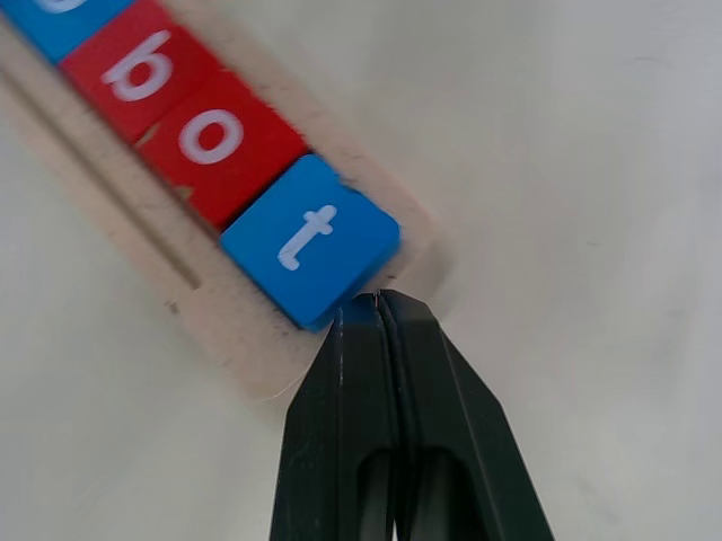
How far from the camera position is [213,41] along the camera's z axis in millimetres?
118

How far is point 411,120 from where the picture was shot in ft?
0.43

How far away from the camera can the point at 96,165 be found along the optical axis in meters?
0.12

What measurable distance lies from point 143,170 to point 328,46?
0.222ft

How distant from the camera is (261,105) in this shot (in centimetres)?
11.3

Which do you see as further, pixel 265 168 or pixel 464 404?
pixel 265 168

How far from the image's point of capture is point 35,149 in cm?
11.8

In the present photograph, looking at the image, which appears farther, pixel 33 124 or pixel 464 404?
pixel 33 124

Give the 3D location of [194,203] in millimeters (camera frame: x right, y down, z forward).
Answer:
(-39, -17, 109)

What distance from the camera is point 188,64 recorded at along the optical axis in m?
0.12

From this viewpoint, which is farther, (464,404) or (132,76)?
(132,76)

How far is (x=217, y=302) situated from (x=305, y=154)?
42 millimetres

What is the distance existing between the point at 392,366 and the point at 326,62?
105 mm

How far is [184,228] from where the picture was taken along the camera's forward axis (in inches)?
4.37

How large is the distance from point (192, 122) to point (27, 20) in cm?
5.5

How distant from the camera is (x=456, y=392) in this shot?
64 millimetres

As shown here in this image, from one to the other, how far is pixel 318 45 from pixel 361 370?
0.11 metres

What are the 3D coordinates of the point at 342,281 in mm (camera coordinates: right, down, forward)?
(-3, 2, 101)

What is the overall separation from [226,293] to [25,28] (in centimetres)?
9.2

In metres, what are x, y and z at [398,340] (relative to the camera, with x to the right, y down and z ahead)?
(0.007, 0.011, 0.071)

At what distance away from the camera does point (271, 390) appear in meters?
0.10
